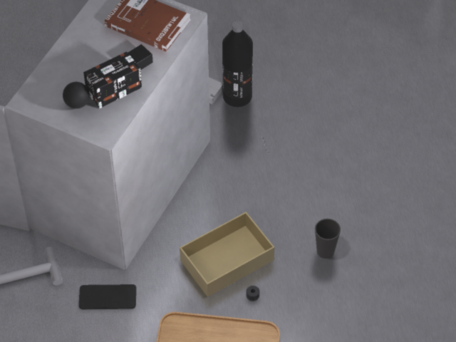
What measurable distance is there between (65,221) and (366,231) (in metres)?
0.83

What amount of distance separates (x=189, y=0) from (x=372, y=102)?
69.5 centimetres

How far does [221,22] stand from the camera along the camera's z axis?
4.25 metres

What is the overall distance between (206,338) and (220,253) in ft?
0.89

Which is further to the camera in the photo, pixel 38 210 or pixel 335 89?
pixel 335 89

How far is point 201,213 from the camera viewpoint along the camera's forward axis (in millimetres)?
3816

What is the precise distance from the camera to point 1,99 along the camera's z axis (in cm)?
406.7

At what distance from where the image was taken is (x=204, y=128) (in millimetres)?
3876

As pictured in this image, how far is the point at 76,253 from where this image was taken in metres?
3.74

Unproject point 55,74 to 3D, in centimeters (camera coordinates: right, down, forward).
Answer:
(-43.3, -24.3, 342.2)

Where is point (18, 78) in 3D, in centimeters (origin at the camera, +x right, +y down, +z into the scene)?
(-63.3, -28.1, 411.6)

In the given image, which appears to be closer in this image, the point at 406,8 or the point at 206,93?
the point at 206,93

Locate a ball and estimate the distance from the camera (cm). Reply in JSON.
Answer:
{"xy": [75, 95], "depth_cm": 330.5}

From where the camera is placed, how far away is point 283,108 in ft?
13.26

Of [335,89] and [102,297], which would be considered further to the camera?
[335,89]

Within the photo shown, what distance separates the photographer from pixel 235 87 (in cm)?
397.2

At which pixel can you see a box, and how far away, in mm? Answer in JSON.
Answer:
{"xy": [112, 79], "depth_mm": 3313}

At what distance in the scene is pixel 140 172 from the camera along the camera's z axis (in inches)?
138.76

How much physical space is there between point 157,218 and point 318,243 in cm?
46.0
